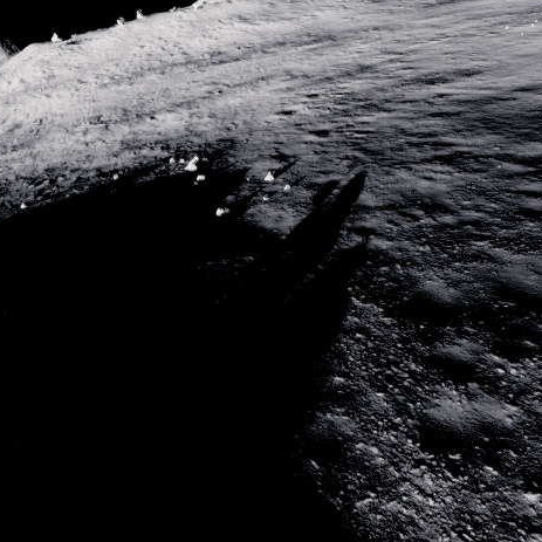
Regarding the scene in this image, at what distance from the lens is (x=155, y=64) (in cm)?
4595

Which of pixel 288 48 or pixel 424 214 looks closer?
pixel 424 214

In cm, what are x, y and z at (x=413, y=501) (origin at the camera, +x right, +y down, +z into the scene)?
(143, 224, 383)

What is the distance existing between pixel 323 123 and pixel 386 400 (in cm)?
1488

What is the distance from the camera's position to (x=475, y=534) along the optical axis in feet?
11.5

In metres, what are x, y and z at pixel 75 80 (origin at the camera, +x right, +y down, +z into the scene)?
(-26.19, -26.00, 50.64)

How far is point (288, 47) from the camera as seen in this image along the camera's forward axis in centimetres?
3701

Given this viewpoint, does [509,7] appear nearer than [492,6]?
Yes

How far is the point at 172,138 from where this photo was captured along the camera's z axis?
2200cm

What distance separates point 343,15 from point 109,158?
40780 mm

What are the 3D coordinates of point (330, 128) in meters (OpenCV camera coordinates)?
(2.70, -6.42, 15.98)

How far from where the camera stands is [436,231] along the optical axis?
7.75 m

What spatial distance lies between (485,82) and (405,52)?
1107 centimetres

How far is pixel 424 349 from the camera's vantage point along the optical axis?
208 inches

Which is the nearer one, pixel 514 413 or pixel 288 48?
pixel 514 413

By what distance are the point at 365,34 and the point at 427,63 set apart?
15204mm

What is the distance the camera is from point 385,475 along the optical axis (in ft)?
13.4

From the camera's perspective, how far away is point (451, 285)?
6.27 m

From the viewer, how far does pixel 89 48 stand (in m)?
60.9

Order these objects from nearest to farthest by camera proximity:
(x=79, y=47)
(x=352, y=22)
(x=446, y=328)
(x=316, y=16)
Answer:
(x=446, y=328) → (x=352, y=22) → (x=316, y=16) → (x=79, y=47)

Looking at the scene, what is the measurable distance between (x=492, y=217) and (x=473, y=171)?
2594 mm

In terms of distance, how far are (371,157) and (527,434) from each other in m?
9.80

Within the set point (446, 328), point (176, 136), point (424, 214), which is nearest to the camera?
point (446, 328)
